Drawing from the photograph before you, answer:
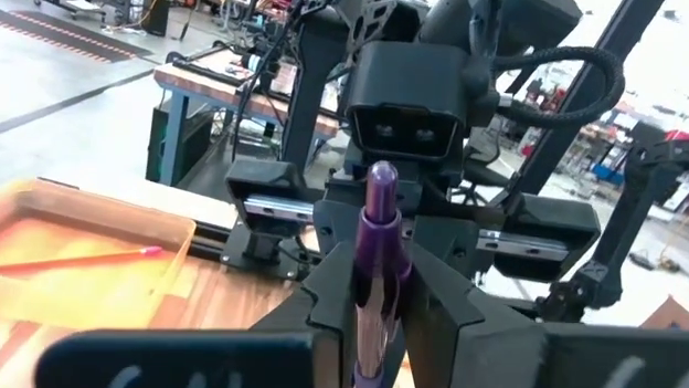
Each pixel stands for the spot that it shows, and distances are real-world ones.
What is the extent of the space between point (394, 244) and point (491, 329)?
2.7 centimetres

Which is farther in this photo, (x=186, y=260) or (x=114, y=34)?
(x=114, y=34)

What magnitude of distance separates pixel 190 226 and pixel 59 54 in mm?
4152

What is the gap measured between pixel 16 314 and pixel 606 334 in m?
0.566

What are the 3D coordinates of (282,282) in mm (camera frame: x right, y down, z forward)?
(-104, 148, 598)

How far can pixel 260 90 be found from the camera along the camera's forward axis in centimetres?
160.4

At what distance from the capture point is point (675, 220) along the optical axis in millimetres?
4934

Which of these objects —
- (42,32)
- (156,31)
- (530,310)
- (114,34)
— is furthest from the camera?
(156,31)

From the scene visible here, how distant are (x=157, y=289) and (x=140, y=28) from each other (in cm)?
603.4

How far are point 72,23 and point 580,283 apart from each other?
5973 millimetres

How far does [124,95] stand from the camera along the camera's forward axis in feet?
10.533

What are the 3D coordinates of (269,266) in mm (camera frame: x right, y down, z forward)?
(-124, 121, 593)

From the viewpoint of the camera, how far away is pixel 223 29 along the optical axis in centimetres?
505.0

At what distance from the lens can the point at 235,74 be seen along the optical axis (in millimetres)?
1688

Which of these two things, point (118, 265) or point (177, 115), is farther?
point (177, 115)

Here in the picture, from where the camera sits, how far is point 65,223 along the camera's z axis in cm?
54.2

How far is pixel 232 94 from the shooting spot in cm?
150.4

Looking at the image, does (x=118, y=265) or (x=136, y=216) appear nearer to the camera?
(x=118, y=265)

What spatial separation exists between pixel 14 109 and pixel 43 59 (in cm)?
123.2

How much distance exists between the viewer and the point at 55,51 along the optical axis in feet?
11.669

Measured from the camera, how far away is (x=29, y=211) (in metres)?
0.529

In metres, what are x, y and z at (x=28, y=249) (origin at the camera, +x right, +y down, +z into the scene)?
(-0.432, 0.075, 0.485)

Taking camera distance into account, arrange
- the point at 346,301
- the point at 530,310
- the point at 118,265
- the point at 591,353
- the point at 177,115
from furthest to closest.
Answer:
the point at 177,115 > the point at 530,310 > the point at 118,265 > the point at 346,301 > the point at 591,353
